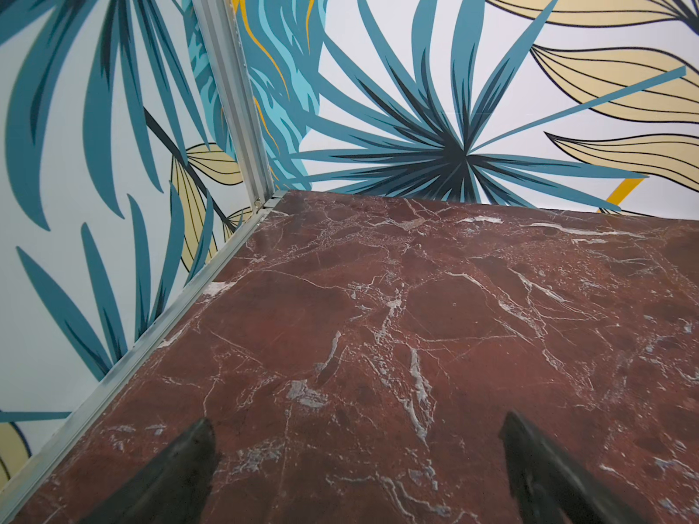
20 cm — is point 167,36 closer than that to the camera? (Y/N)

N.

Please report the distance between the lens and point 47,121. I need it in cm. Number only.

22.9

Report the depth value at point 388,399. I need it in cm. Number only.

21.0

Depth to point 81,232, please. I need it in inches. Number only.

10.2

